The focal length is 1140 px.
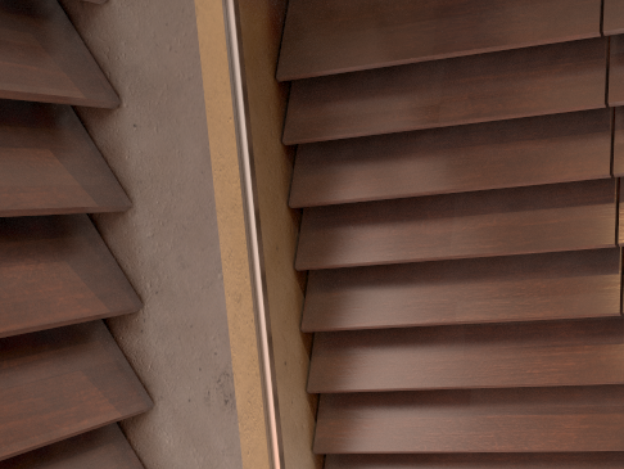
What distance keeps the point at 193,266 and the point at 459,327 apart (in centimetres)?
140

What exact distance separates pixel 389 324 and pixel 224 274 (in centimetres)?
131

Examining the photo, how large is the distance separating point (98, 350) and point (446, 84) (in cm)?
154

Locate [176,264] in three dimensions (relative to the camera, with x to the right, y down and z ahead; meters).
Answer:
(-0.25, 0.06, 2.15)

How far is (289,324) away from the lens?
3.43 m

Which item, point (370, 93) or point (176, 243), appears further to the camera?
point (370, 93)

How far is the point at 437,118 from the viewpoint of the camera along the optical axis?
128 inches

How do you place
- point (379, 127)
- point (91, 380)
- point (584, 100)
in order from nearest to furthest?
point (91, 380) < point (584, 100) < point (379, 127)

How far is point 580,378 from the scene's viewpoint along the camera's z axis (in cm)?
311

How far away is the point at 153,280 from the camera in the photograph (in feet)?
7.12

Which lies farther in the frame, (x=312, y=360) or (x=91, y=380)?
(x=312, y=360)

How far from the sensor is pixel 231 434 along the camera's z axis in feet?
6.94

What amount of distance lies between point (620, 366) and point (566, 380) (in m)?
0.15

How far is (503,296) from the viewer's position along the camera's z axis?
3.23 m

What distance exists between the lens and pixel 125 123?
85.8 inches

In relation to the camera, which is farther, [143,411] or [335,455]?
[335,455]

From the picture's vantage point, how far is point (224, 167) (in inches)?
84.4

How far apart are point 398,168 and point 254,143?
16.7 inches

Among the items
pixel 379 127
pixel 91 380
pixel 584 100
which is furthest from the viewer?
pixel 379 127

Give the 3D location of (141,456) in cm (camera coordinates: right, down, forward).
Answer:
(-33, 43, 220)

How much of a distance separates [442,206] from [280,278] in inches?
20.6

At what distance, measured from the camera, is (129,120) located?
2173 mm

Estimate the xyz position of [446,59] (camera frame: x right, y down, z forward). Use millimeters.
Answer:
(393, -508, 3347)
